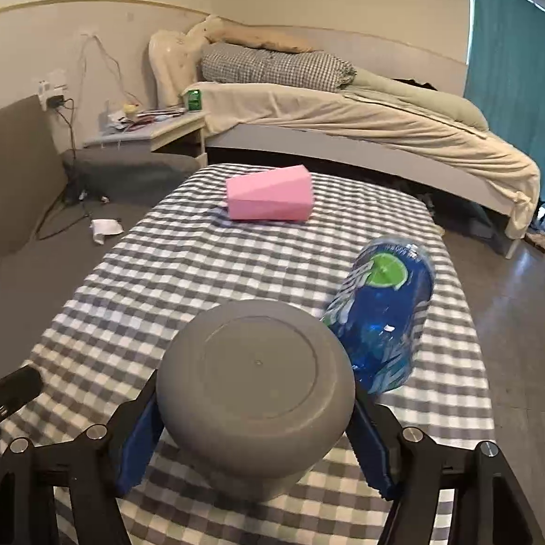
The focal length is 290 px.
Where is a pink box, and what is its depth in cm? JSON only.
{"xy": [270, 194], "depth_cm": 30.3}
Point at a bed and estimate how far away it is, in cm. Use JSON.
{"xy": [349, 113], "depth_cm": 106.5}
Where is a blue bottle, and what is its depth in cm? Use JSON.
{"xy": [384, 314], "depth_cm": 15.3}
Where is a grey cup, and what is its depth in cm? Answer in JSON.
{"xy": [256, 388], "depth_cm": 8.5}
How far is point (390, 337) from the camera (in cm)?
14.4
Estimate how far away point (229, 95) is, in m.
1.164
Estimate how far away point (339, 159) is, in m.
1.220
